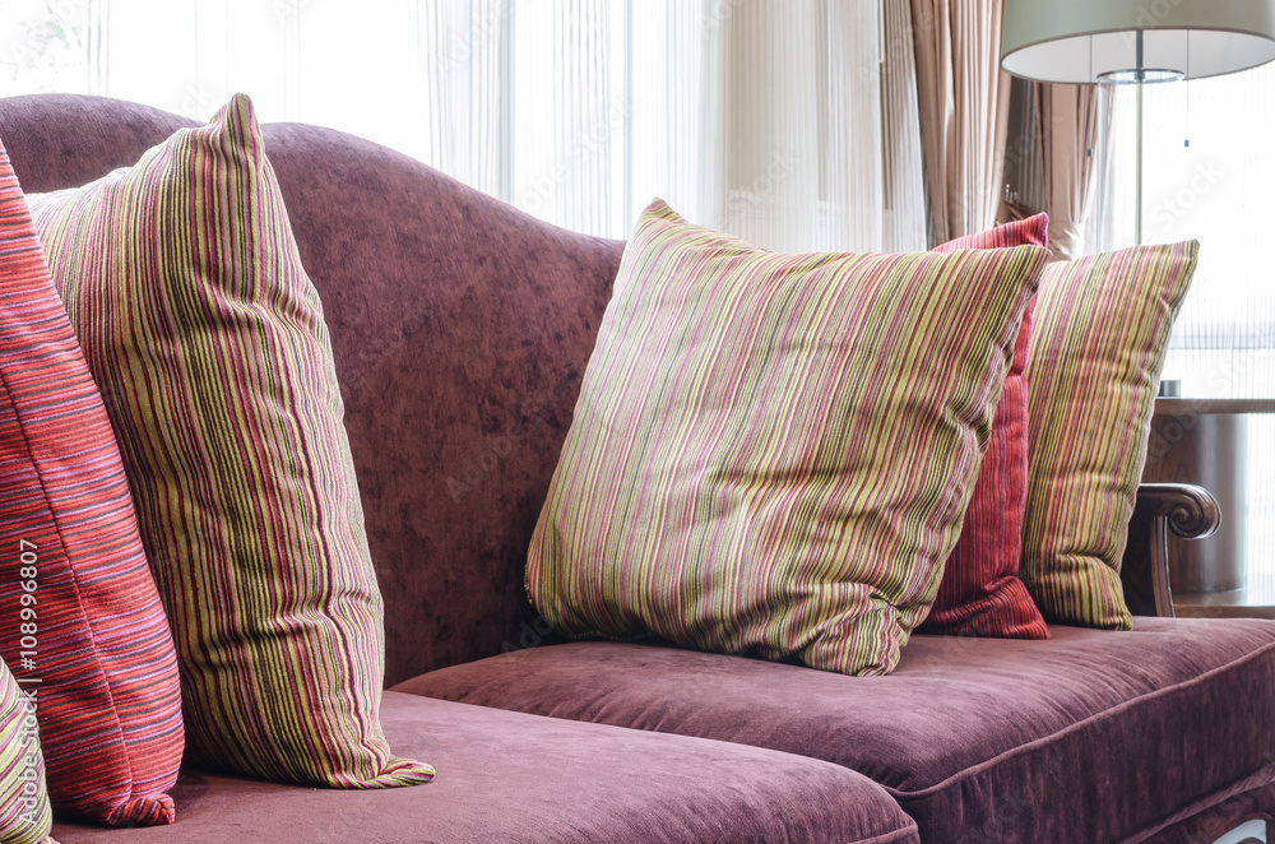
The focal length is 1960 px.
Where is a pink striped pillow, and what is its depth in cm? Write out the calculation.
Location: (231, 451)
Endpoints: (154, 151), (318, 783)
Apparent size = sqrt((318 - 154)^2 + (783 - 151)^2) = 653 px
True size ≈ 48.4 cm
Distance from the camera = focal length * true size / apparent size = 1960 * 48.4 / 653 = 145.3 cm
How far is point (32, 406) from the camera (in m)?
1.365
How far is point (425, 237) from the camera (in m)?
1.844
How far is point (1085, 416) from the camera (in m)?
1.900
